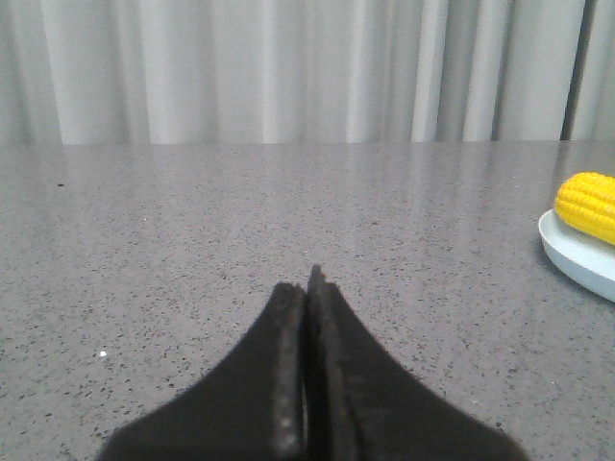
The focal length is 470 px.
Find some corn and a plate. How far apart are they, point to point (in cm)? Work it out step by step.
Corn: pixel (586, 197), depth ≈ 36.9 cm
Plate: pixel (592, 252), depth ≈ 36.9 cm
Offset across the image ≈ 4.3 cm
Depth offset = 36.9 − 36.9 = 0.0 cm
Distance = √(offset across the image² + depth offset²) = √(4.3² + 0.0²) = 4.3 cm
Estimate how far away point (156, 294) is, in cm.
31.4
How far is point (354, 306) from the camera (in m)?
0.299
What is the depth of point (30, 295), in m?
0.313
